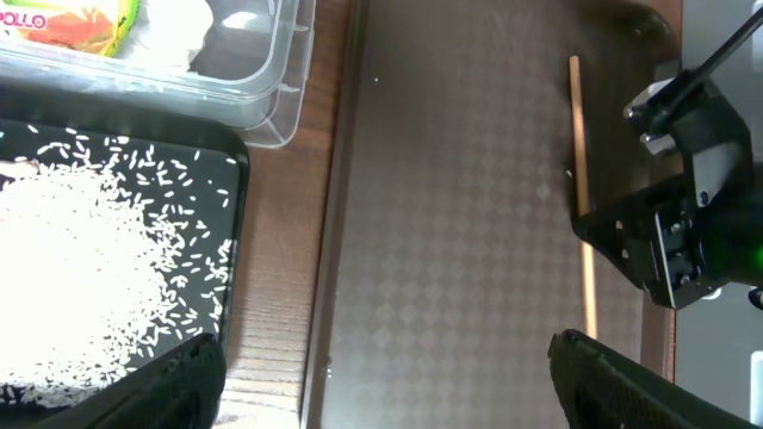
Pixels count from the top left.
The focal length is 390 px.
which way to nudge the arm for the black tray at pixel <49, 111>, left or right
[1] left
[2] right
1
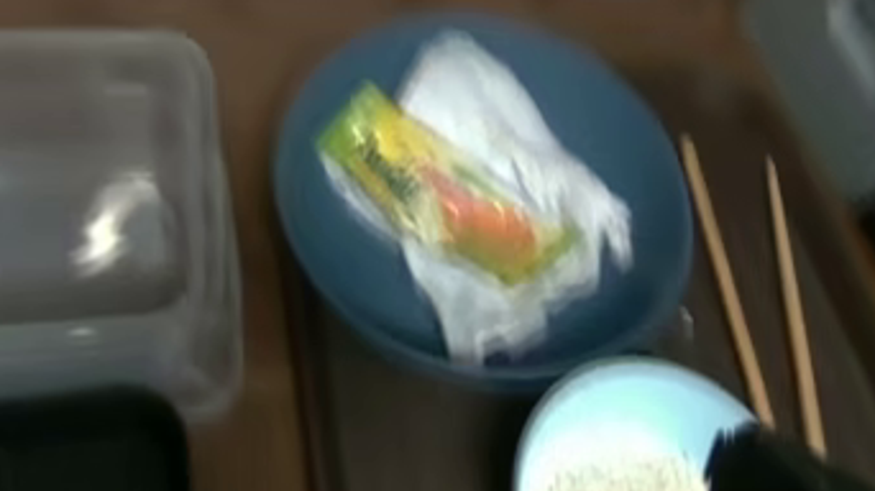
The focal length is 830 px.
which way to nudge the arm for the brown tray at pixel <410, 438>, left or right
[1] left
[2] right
2
